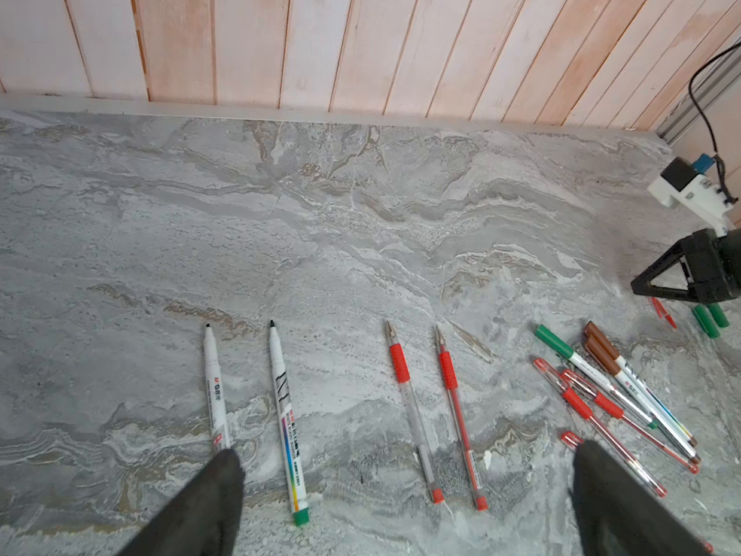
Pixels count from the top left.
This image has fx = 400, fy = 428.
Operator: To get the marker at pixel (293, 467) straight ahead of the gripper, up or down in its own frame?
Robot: For pointing at the marker at pixel (293, 467), the required vertical shift in the tool frame is down.
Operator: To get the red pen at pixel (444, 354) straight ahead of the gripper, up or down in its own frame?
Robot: To aim directly at the red pen at pixel (444, 354), the end effector must shift, in its own frame, down.
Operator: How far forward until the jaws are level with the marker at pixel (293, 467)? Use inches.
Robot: Projected onto the approach axis, the distance from the fingertips to the marker at pixel (293, 467) comes to 4.6 in.
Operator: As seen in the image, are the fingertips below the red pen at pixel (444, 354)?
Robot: Yes.
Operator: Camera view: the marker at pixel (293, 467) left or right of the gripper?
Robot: To reach the marker at pixel (293, 467), the hand has to go left.
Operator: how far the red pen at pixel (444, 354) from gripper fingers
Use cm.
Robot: The Euclidean distance from the gripper fingertips to the red pen at pixel (444, 354) is 27.1 cm.
